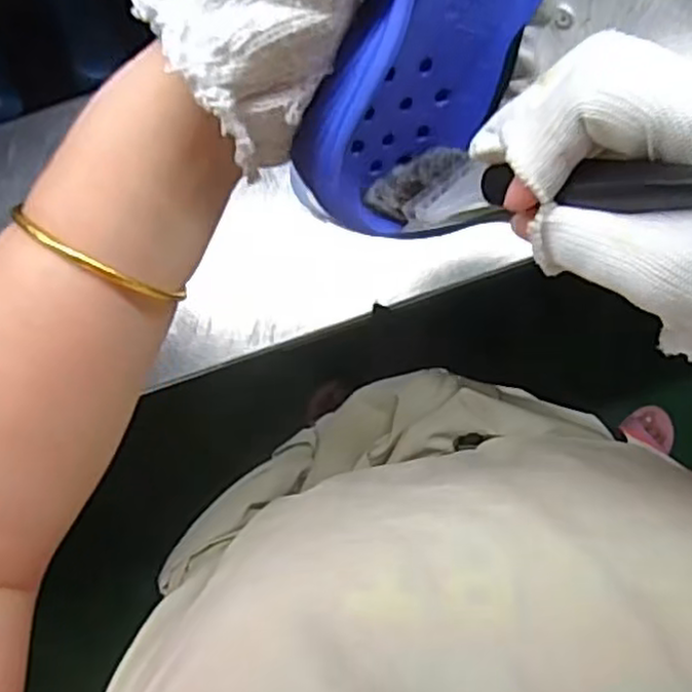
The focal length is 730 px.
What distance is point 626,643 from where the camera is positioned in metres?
0.20

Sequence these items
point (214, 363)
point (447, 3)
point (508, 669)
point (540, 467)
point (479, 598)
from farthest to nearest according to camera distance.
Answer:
point (214, 363)
point (540, 467)
point (447, 3)
point (479, 598)
point (508, 669)

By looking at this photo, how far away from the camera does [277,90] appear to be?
25.6 centimetres

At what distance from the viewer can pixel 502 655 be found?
201 mm

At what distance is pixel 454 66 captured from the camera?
284 mm

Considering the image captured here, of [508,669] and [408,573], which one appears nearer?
[508,669]

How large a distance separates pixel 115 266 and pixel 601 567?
19.4 centimetres

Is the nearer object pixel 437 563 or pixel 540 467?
pixel 437 563

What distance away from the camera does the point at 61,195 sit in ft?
0.89

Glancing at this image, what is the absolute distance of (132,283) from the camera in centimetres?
28.0

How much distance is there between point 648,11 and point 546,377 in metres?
0.74

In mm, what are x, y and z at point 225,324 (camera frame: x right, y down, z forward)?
(-93, -15, 631)

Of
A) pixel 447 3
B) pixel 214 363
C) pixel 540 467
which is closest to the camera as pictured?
pixel 447 3

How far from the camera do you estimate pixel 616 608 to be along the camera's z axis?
0.678 feet

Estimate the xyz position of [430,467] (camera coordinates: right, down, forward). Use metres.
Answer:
(0.038, 0.054, 0.314)

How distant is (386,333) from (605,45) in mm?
1087

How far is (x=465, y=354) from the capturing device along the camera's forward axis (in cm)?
129.8

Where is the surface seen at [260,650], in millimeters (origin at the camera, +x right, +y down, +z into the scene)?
(-22, 85, 204)

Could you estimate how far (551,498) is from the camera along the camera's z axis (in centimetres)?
26.4

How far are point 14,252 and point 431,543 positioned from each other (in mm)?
170

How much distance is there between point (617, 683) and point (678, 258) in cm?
12.6

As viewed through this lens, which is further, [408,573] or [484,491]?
[484,491]

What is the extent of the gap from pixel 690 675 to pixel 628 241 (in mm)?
132
